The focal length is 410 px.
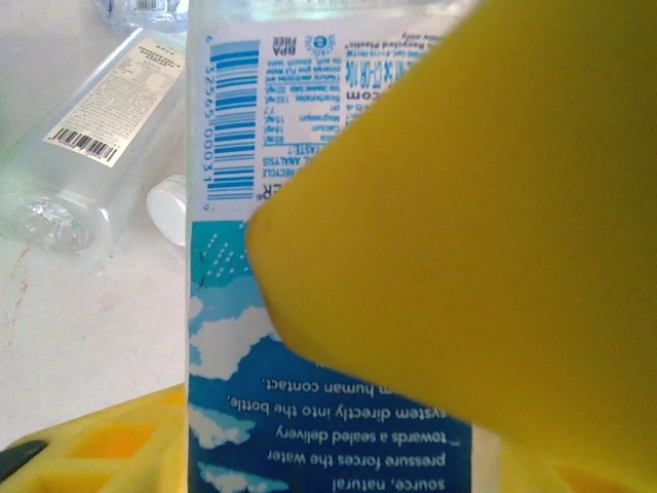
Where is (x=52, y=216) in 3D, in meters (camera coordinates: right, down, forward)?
(-0.134, -0.014, 0.193)

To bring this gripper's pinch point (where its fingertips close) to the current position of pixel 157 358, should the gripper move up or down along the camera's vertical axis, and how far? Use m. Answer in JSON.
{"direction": "down", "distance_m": 0.025}

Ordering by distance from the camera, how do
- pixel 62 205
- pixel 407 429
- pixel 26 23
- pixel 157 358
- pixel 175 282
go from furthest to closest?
pixel 26 23 > pixel 175 282 > pixel 157 358 > pixel 62 205 > pixel 407 429

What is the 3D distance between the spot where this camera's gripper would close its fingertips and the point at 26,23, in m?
0.385

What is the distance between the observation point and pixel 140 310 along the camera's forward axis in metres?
0.223

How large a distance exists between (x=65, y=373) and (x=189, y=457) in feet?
0.566

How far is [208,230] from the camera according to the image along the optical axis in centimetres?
5.9

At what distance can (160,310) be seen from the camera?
0.749 feet

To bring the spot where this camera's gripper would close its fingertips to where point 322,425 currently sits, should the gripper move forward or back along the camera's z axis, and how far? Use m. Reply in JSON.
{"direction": "back", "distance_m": 0.038}

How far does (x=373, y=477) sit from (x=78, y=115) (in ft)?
0.757

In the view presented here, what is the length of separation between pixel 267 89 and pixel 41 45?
1.148 ft

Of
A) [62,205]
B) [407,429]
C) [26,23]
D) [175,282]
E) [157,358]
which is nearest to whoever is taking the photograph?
[407,429]

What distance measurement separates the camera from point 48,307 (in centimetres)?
20.4

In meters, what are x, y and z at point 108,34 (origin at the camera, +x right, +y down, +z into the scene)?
(-0.192, -0.184, 0.347)

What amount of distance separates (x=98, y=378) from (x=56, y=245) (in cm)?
7.7

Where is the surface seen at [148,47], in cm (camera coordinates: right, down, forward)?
(-12.1, -13.3, 26.9)

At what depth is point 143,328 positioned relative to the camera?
219mm

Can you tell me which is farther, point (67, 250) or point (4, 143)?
point (4, 143)

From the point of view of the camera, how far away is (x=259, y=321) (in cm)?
5.8

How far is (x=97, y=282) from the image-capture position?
0.726ft

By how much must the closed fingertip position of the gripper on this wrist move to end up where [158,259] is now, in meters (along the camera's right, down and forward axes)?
(-0.106, -0.027, 0.152)

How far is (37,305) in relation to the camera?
0.202 meters

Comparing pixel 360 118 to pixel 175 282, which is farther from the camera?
pixel 175 282

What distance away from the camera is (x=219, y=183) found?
0.194 ft

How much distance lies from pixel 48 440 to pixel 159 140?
21.0 cm
